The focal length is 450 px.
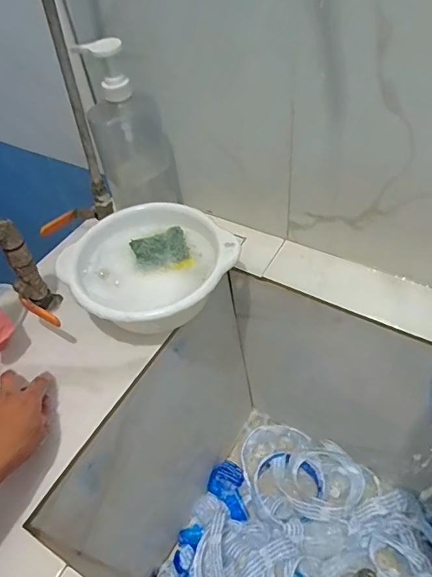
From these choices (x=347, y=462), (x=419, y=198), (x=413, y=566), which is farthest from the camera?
(x=347, y=462)

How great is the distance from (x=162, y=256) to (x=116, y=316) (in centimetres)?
11.8

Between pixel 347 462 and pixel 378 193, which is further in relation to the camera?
pixel 347 462

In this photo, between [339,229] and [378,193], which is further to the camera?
[339,229]

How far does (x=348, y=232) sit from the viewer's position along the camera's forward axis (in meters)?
0.620

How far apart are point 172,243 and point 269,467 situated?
497 mm

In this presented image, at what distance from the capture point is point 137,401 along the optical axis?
1.869 feet

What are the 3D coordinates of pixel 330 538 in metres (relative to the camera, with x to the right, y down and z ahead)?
(0.196, 0.426, 0.769)

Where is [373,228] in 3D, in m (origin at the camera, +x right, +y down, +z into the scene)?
(0.208, -0.080, 0.598)

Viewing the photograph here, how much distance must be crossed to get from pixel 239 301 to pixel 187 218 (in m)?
0.161

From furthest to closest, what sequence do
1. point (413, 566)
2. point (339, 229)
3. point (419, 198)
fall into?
point (413, 566), point (339, 229), point (419, 198)

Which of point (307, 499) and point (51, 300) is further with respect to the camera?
point (307, 499)

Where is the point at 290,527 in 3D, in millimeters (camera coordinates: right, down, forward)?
(127, 409, 771)

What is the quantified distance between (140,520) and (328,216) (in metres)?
0.547

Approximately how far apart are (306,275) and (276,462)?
1.361 feet

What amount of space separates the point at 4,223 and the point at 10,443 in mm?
249

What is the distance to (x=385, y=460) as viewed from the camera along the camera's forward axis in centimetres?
82.9

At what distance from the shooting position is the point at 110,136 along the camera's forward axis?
1.984ft

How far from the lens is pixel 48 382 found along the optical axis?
1.733ft

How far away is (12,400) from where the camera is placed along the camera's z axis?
470 mm

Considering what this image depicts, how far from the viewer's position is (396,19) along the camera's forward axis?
0.420 meters

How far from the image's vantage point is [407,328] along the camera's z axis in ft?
1.971

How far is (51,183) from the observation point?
64.35 inches
